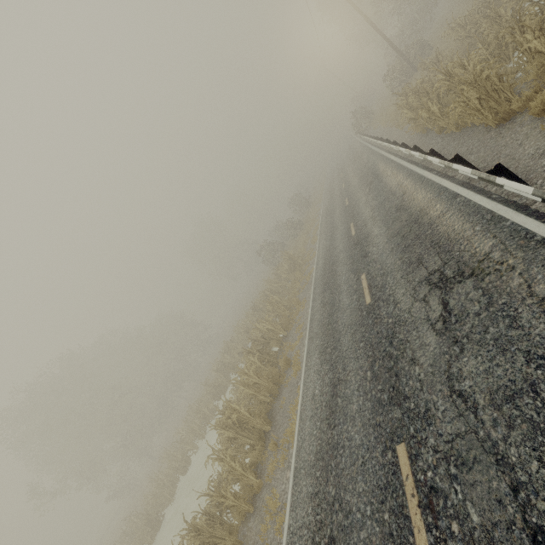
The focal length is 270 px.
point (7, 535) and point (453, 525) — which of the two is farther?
point (7, 535)

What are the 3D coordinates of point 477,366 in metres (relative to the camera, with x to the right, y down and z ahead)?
(3.01, 1.38, 4.01)

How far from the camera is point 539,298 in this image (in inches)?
150

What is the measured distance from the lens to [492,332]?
411 cm

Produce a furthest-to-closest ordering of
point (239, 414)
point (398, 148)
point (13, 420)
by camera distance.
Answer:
point (13, 420), point (398, 148), point (239, 414)

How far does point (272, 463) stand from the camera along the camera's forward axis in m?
8.17

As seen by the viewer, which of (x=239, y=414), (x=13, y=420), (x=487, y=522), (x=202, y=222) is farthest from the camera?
(x=202, y=222)

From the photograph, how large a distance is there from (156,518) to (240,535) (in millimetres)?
13702

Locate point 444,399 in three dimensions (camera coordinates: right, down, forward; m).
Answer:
(2.62, 1.95, 4.16)

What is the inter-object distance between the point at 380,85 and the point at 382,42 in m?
13.3

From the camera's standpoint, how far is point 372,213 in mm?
12367

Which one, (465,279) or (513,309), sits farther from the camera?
(465,279)

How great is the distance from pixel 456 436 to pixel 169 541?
19.5 metres

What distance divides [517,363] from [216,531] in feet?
30.4

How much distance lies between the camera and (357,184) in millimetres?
19000

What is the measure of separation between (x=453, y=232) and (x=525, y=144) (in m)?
2.49

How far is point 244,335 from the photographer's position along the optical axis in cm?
2233

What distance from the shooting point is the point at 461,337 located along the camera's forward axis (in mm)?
4520
